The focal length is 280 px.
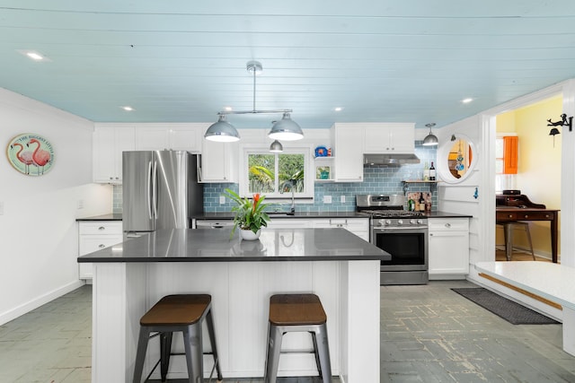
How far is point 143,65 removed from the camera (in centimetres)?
233

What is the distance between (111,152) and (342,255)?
408 centimetres

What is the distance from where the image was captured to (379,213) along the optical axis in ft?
13.7

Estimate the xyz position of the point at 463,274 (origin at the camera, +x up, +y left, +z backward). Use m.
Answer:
(-1.23, -2.58, -4.09)

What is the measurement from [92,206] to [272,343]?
3.91 metres

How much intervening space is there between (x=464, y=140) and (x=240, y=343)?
13.8ft

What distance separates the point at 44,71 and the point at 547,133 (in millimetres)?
6937

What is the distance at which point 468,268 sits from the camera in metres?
4.04

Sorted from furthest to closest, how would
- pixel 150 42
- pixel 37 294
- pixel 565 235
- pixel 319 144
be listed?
1. pixel 319 144
2. pixel 37 294
3. pixel 565 235
4. pixel 150 42

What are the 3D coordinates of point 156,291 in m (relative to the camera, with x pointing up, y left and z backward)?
(-0.71, 0.93, -1.97)

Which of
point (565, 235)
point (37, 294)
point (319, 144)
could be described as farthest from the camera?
point (319, 144)

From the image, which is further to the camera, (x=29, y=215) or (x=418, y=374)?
(x=29, y=215)

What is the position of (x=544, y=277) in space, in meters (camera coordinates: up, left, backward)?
(-0.46, -1.38, -1.50)

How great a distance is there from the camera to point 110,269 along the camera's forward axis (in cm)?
167

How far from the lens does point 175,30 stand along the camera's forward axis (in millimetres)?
1812

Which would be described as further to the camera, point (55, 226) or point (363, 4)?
point (55, 226)

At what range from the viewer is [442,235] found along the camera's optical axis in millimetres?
4023

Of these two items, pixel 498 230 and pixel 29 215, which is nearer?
pixel 29 215

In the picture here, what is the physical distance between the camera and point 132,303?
1746mm

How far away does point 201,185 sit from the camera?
4.50 m

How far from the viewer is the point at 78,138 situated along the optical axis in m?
3.93

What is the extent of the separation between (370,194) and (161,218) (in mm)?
3227

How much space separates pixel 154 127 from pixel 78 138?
1004 mm
